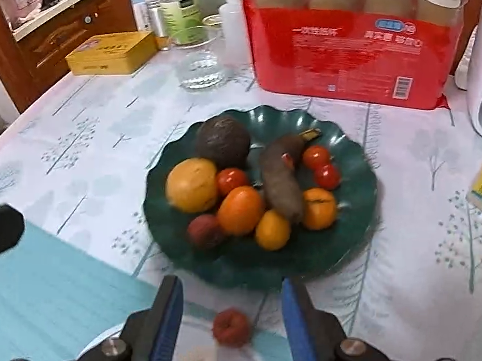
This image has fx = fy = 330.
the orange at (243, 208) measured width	36 mm
